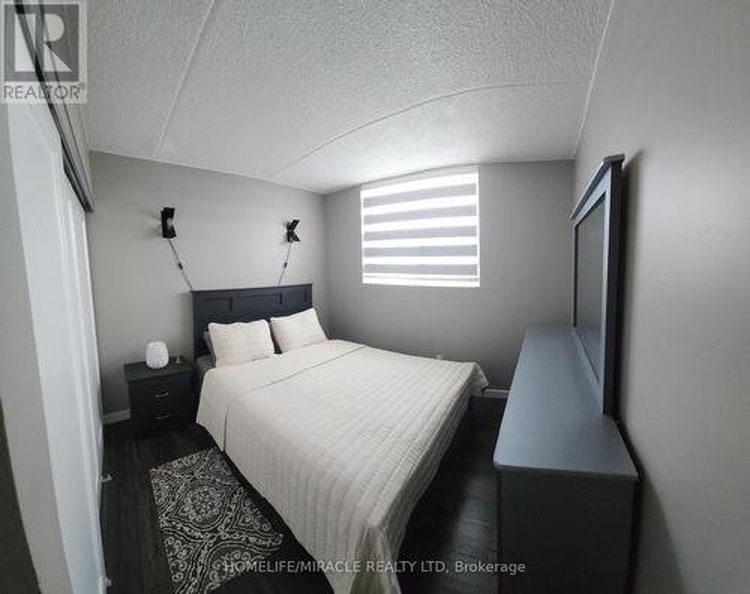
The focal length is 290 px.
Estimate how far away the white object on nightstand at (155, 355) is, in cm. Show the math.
Edges: (156, 340), (156, 369)
True span ≈ 25.7 cm
Span in pixels = 369 − 340 = 29 px
Distance from the camera = focal length × true span ÷ span in pixels = 290 × 25.7 ÷ 29 = 257.0 cm
